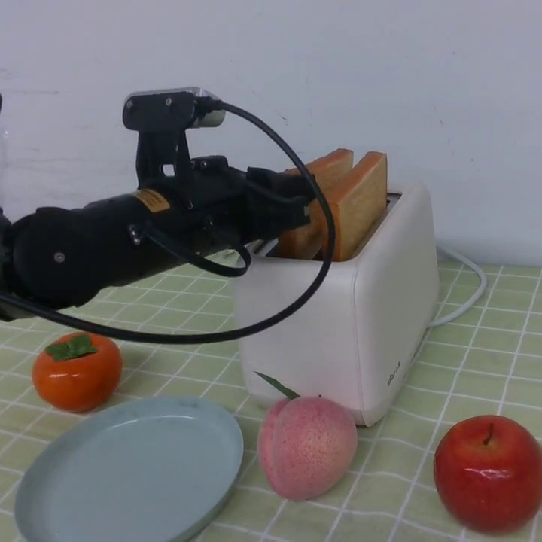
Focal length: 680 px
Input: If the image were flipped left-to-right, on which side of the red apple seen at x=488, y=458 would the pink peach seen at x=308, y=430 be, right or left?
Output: Right
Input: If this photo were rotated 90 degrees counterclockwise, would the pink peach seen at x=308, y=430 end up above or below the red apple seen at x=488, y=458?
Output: Below
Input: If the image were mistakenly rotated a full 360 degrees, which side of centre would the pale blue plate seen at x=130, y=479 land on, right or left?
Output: Left
